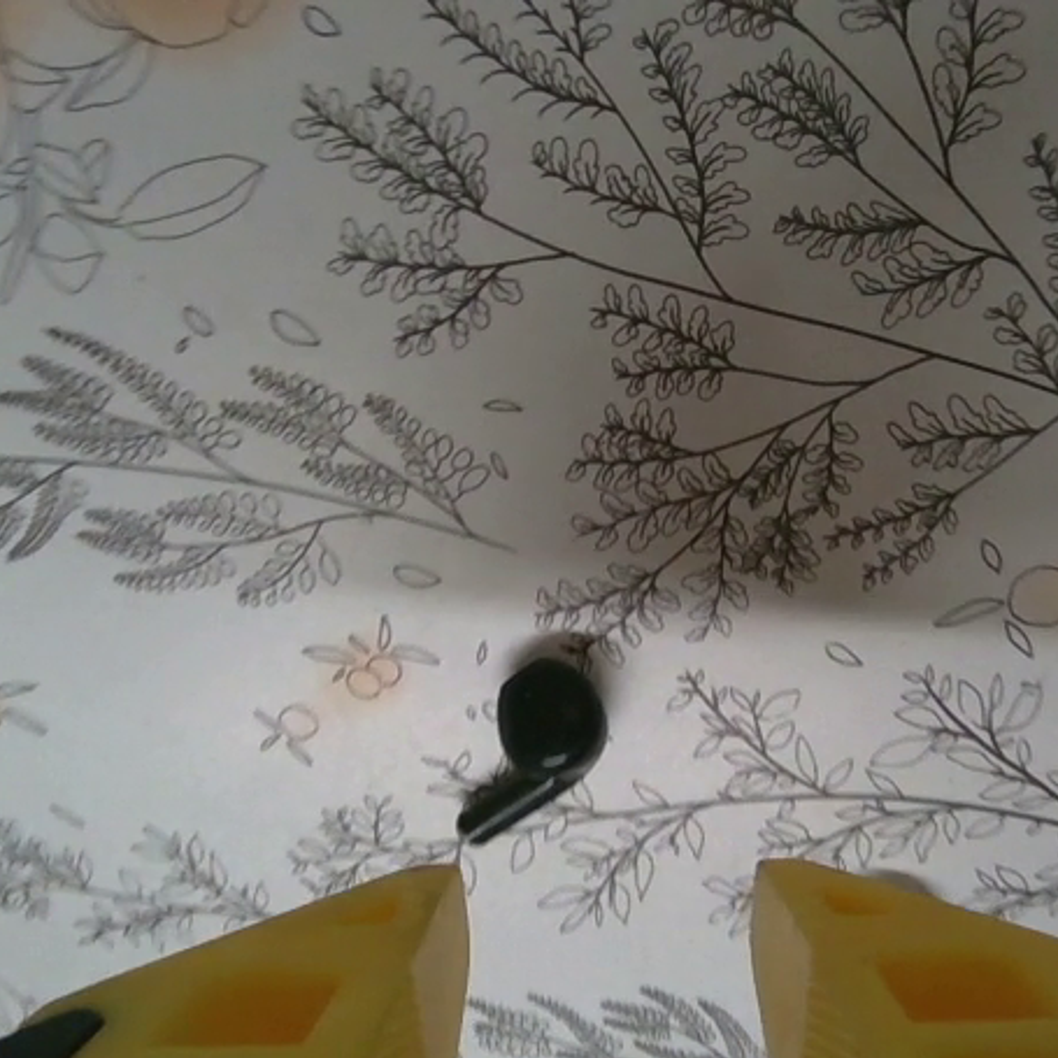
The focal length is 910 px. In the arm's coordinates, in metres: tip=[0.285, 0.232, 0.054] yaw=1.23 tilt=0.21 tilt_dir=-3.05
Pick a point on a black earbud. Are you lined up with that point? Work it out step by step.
Black earbud: pixel (545, 717)
Spot straight below the gripper: (631, 730)
Offset right in the image ≈ -0.011 m
Offset up in the image ≈ 0.005 m
Image right, in the arm's axes = (cos(yaw), sin(yaw)) = (cos(1.23), sin(1.23)) = (0.334, 0.942)
Image up, in the arm's axes = (-sin(yaw), cos(yaw)) = (-0.942, 0.334)
Move = offset right × image right + offset up × image up = -0.011 × (0.334, 0.942) + 0.005 × (-0.942, 0.334) = (-0.008, -0.009) m
Goal = tip + move = (0.285, 0.232) + (-0.008, -0.009) = (0.277, 0.223) m
Length of the move = √((-0.008)² + (-0.009)²) = 0.012 m
Lined up (within 0.02 m)? 0.012 < 0.02, so yes
